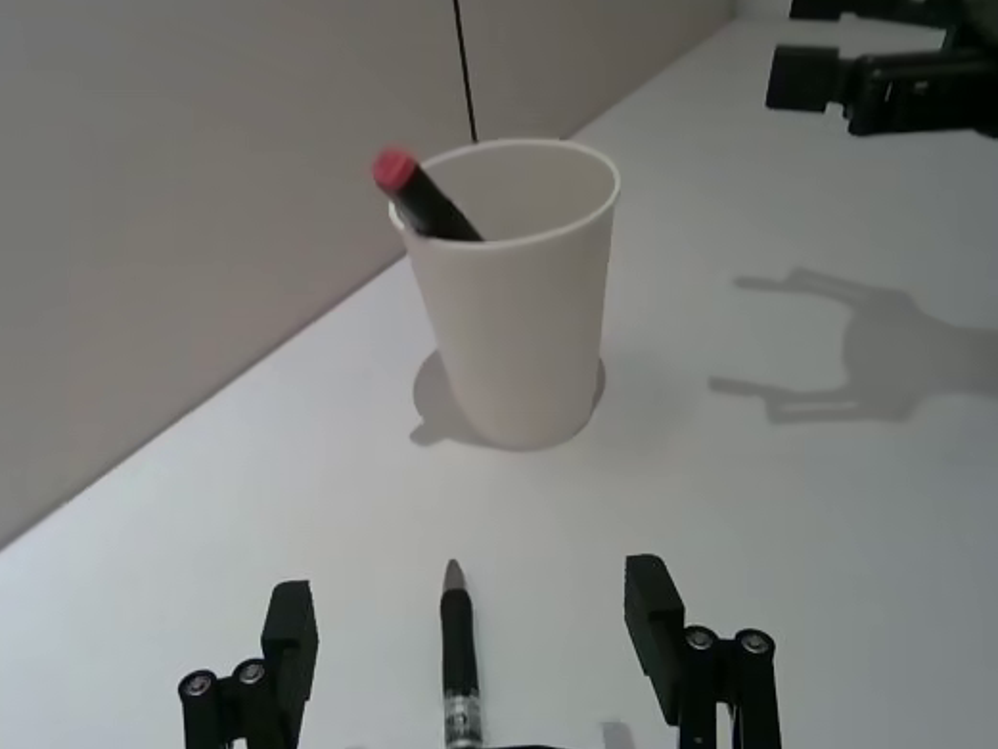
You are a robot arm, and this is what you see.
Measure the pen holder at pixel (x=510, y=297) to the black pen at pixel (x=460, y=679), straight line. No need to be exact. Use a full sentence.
Between the pen holder at pixel (x=510, y=297) and the black pen at pixel (x=460, y=679), the distance is 5 inches.
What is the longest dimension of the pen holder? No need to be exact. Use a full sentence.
The object referred to as the pen holder is roughly 5 inches long.
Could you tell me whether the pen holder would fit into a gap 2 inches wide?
no
